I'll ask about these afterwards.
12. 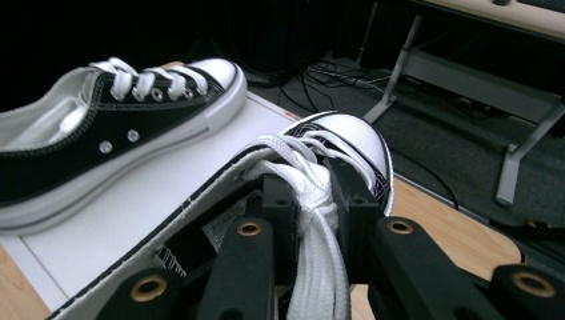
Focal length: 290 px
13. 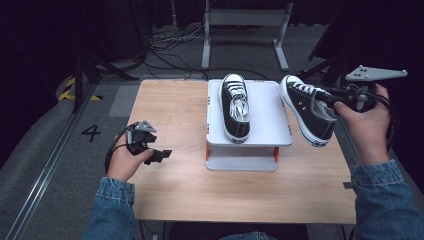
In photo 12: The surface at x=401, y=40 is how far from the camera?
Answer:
1.96 meters
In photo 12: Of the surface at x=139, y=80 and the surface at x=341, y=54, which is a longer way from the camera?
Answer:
the surface at x=341, y=54
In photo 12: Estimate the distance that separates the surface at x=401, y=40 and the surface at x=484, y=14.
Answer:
0.98 meters
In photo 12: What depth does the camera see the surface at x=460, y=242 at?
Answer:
0.43 meters
